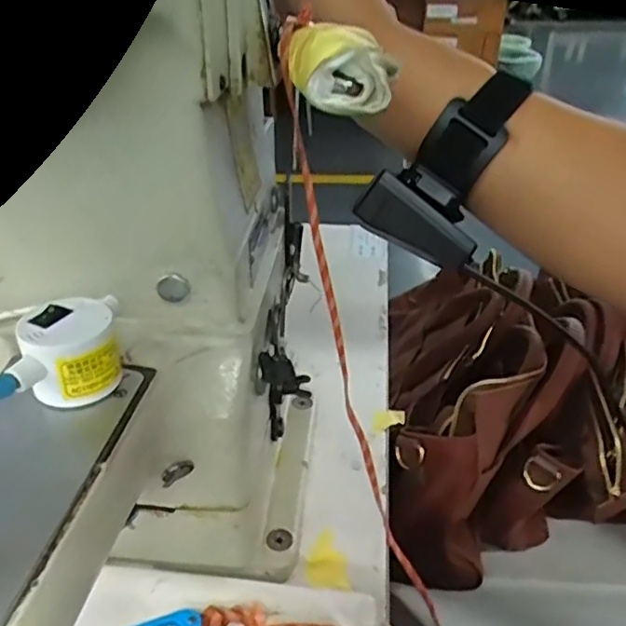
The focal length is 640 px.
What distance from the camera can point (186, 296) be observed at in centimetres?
29.1

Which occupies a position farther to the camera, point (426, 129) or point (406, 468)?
point (406, 468)

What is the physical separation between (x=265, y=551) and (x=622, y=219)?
26.1cm

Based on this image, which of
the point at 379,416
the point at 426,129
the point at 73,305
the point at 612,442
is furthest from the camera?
the point at 612,442

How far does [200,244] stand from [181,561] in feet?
0.605

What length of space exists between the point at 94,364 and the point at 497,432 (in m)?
0.345

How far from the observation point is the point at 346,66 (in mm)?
240

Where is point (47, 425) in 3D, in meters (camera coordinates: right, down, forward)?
(-0.103, 0.043, 0.246)

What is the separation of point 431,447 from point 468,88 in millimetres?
272

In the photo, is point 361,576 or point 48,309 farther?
point 361,576

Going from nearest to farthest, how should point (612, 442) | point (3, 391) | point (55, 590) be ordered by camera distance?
1. point (55, 590)
2. point (3, 391)
3. point (612, 442)

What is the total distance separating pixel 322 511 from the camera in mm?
412

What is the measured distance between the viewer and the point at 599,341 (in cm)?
56.6

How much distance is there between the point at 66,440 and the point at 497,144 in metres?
0.251

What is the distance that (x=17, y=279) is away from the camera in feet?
0.973

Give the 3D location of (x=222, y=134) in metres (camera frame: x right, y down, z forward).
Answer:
(-0.040, -0.079, 0.281)

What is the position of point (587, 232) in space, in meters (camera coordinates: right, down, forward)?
(0.137, -0.040, 0.319)

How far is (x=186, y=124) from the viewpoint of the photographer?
0.250 m

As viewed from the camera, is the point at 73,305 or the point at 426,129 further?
the point at 426,129

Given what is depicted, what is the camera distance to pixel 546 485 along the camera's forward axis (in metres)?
0.521

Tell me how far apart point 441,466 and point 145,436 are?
0.951 feet

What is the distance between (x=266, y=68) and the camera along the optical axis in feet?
0.922

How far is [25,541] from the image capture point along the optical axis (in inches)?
8.04
